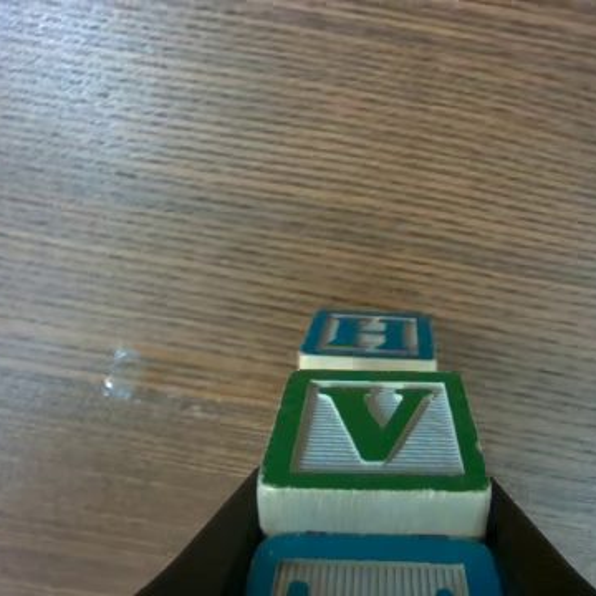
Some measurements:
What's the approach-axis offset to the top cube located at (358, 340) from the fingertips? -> The top cube located at (358, 340): 1.1 inches.
